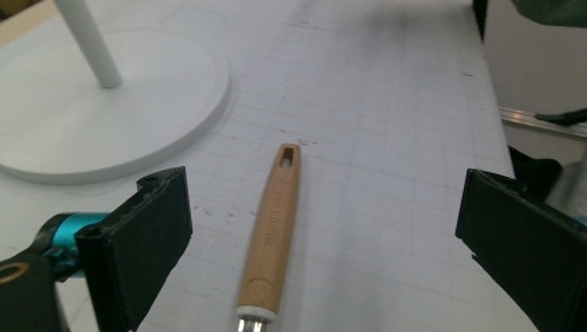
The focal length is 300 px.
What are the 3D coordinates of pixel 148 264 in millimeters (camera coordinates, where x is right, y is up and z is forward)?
(-34, -24, 71)

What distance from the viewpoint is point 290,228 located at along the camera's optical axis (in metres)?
0.180

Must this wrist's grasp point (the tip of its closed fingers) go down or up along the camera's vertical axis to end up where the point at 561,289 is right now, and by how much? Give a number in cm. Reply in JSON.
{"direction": "down", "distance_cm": 1.8}

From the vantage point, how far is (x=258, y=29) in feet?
1.169

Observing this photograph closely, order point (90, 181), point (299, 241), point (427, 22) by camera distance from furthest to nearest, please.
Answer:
point (427, 22) > point (90, 181) > point (299, 241)

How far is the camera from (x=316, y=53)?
0.329 m

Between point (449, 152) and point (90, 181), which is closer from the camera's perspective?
point (90, 181)

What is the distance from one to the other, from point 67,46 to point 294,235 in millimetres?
306

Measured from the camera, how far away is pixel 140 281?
0.068 meters

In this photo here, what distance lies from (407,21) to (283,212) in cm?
33.1

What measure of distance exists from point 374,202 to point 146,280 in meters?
0.168

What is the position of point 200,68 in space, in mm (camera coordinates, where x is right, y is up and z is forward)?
(-90, 93, 287)

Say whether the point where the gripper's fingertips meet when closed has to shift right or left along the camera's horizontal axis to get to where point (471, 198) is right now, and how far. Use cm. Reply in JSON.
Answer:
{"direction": "right", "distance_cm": 4.1}

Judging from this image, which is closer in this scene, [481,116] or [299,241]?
[299,241]

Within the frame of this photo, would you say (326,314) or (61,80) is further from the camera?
(61,80)

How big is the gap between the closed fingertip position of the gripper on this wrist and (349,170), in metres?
0.119

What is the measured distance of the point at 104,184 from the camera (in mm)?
213

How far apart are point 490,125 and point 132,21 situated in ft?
1.337

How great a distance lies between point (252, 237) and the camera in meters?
0.175

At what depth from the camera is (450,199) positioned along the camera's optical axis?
21.4cm

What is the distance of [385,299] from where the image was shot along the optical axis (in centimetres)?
17.0

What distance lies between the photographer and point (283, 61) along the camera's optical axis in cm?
31.6

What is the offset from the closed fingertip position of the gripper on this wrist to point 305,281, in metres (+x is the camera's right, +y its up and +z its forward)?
(-0.003, -0.060, 0.061)

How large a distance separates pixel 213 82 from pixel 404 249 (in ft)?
0.692

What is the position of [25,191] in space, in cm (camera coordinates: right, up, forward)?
(-18.6, -1.8, 20.7)

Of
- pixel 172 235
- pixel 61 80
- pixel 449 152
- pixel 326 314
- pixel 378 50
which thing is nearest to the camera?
pixel 172 235

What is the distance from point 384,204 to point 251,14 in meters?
0.302
